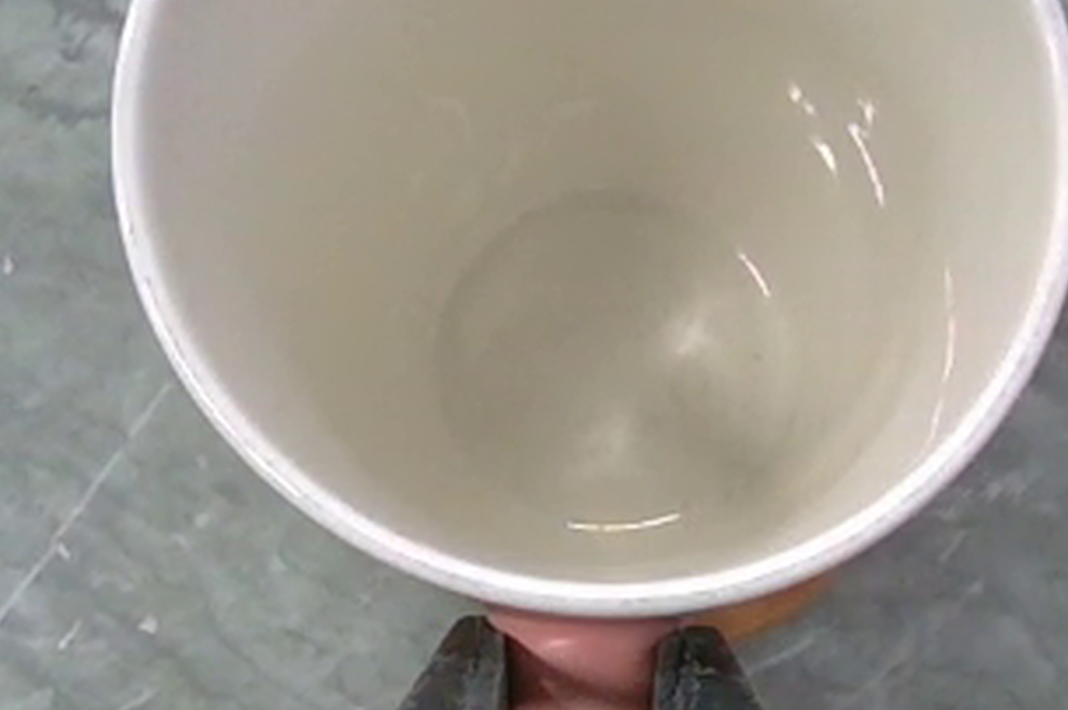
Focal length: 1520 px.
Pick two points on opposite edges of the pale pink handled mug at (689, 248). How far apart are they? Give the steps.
Actual span ≈ 7.5 cm
Endpoints: (277, 485), (1067, 33)
Span in the image = √((1067 - 277)² + (485 - 33)²) = 910 px
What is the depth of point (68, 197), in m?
0.245
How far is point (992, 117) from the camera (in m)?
0.138
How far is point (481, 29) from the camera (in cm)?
16.3
